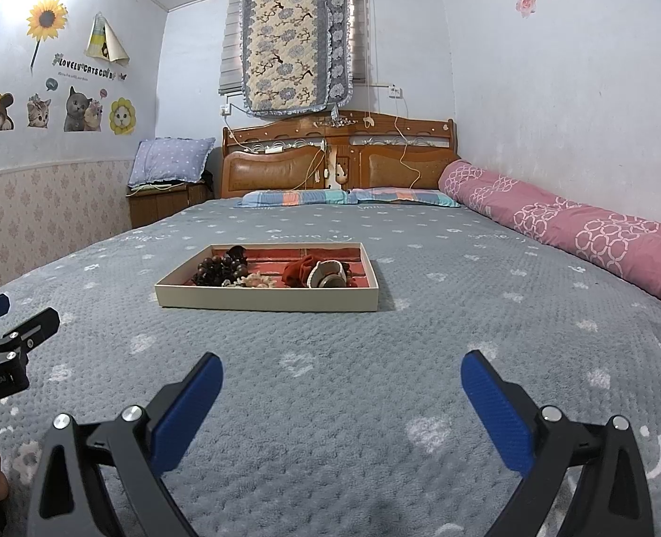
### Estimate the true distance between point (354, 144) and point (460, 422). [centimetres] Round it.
About 209 cm apart.

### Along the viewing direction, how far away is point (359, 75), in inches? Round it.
Roughly 72 in from the viewpoint.

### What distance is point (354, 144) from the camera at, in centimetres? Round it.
Maybe 200 cm.

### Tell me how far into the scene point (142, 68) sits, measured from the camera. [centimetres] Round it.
It's 162 cm away.

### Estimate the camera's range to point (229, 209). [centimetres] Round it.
Somewhere near 154 cm.

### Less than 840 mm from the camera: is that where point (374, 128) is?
nope

